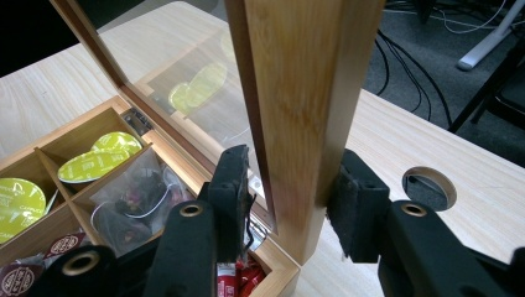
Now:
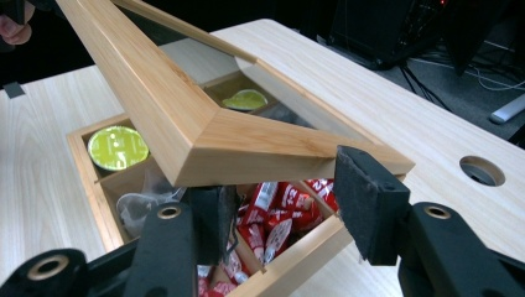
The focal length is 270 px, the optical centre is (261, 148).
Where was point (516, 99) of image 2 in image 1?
[484, 40]
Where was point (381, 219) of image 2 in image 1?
on the gripper
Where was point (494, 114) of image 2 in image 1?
[462, 60]
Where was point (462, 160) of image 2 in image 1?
[406, 173]
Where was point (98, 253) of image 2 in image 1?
out of view
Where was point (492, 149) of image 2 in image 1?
[442, 151]
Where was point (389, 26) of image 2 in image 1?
out of view
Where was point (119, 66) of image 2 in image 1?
moved
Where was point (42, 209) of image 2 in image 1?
out of view
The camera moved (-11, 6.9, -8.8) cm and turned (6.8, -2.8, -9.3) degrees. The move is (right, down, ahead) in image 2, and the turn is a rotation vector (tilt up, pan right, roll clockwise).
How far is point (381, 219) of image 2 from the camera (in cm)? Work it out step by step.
Same point in image 1: it moves with the camera, so can't triangulate
Depth by eye ≈ 7.2 cm
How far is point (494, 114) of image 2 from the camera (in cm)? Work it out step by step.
Same point in image 1: (462, 60)
Lens distortion: small
Corrected for the turn = (462, 60) rotated by (-6.8, 2.8, 9.3) degrees = (487, 126)
Disparity in y = 126 - 114 = 12 px
Pixels from centre = 126 - 148 = -22 px
Depth = (focal length × move down - pixels from centre × move ahead) / disparity = (270 × 6.9 - (-22) × (-8.8)) / 12 = (1863 - 193.6) / 12 = 1669.4 / 12 = 139.1 cm
